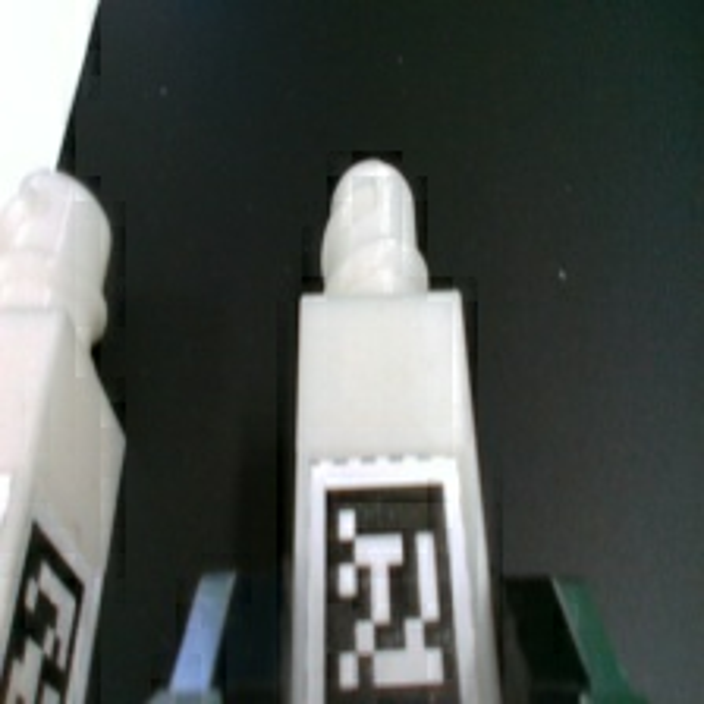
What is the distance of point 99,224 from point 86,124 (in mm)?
46

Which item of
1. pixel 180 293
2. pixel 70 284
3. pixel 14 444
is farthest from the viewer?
pixel 180 293

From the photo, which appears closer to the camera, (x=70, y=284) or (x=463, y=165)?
(x=70, y=284)

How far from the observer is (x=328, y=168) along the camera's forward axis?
0.142 meters

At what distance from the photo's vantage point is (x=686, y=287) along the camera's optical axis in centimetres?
13.0

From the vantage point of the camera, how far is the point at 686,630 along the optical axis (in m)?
0.103

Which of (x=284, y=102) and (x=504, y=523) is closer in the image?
(x=504, y=523)

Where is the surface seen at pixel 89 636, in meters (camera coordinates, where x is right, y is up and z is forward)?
(-0.052, -0.032, 0.098)

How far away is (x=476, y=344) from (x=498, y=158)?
3.7 cm

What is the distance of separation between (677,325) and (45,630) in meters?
0.144

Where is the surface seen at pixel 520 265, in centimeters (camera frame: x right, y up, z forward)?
(4.3, 1.2, 13.2)

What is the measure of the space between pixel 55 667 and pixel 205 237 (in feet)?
0.225

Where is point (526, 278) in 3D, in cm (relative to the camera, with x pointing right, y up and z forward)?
(4.5, 1.0, 13.1)

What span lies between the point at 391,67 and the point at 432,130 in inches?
0.75

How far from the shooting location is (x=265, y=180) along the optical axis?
0.140 meters

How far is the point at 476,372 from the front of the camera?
12.2 centimetres

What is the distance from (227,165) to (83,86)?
0.049 meters

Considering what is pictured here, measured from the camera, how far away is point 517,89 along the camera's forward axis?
15.2cm

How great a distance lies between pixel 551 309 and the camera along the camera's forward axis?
128 millimetres

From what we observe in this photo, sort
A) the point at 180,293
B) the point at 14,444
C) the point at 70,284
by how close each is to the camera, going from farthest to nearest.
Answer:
the point at 180,293 → the point at 70,284 → the point at 14,444

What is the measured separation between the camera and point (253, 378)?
12.0cm

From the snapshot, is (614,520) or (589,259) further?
(589,259)

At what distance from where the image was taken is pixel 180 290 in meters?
0.128
